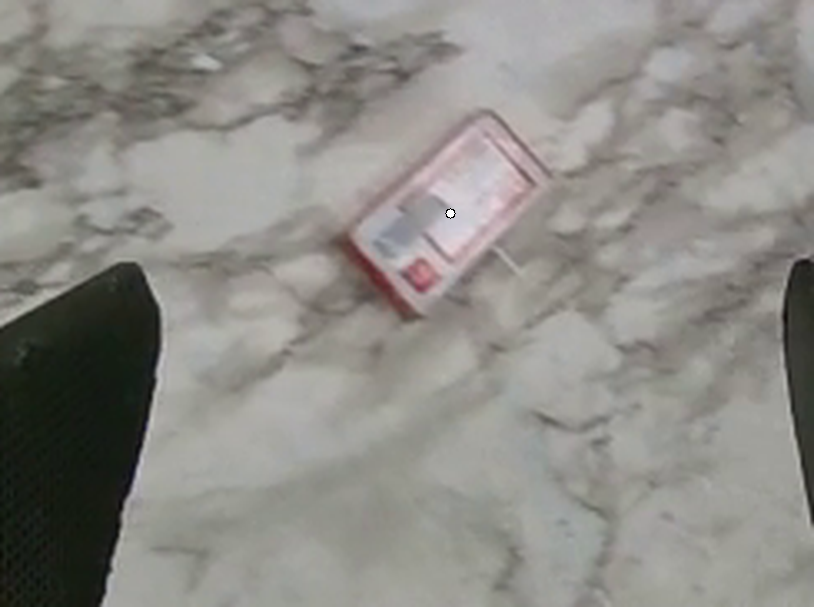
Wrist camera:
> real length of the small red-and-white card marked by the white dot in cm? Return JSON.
{"estimate_cm": 7.1}
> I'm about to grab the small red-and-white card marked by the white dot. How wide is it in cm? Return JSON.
{"estimate_cm": 3.9}
